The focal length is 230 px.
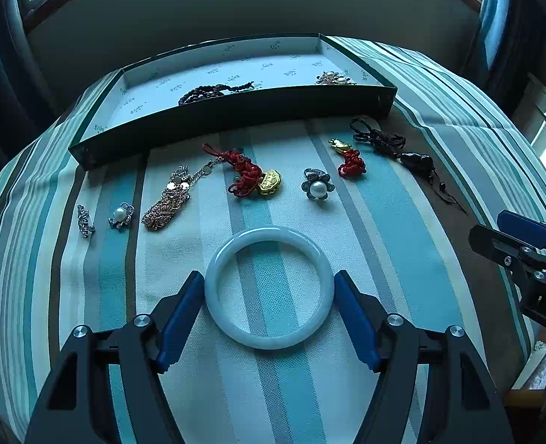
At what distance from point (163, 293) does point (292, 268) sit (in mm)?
78

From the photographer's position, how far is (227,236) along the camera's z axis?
139 mm

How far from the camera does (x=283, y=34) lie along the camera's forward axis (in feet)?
0.90

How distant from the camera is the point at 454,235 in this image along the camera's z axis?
0.444 feet

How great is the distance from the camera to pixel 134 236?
139 millimetres

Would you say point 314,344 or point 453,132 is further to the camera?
point 453,132

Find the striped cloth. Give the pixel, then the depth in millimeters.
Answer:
[399, 208], 148 millimeters

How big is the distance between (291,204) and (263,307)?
69mm

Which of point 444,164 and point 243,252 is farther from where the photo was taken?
point 444,164

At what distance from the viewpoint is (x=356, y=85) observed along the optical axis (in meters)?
0.17

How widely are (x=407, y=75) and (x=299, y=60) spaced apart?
0.19 metres

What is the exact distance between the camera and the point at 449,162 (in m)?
0.17

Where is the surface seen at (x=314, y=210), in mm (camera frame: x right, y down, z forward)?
(27, -8, 148)

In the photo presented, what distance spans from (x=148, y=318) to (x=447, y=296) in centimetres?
16.9

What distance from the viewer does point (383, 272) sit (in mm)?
125

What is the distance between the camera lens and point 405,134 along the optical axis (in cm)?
19.0

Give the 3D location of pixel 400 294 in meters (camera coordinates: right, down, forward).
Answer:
(0.077, 0.044, 0.118)

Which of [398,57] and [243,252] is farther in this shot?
[398,57]
